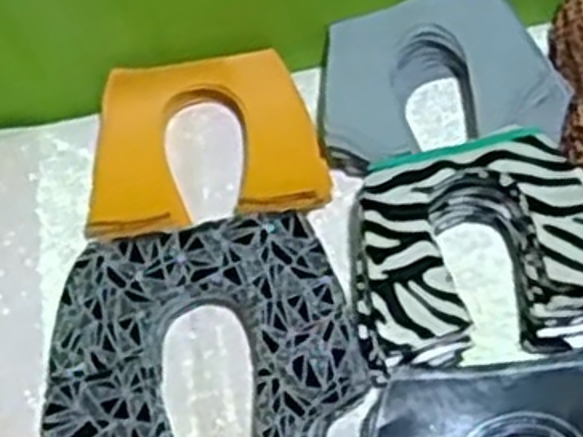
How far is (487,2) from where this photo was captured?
2.405 feet

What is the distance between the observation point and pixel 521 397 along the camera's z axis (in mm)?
612

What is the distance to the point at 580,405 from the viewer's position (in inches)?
23.64

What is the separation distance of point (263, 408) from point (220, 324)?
0.08 m

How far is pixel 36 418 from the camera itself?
662mm

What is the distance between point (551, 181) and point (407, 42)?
15.5cm

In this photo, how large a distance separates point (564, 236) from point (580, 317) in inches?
1.99

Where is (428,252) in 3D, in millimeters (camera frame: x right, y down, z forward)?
(85, 21, 646)

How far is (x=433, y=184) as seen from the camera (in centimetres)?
67.3

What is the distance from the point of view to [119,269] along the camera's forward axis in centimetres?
69.1

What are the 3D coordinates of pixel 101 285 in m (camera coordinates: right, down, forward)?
(-0.120, 0.044, 0.687)

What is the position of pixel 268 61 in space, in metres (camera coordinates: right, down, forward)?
(-0.015, -0.109, 0.750)

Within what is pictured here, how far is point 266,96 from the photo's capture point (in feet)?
2.44

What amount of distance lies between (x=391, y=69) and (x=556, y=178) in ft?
0.48

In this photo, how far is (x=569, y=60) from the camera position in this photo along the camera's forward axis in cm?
72.2

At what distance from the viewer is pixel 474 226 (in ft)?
2.27

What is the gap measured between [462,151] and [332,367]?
162mm

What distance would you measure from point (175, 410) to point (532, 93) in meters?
0.31
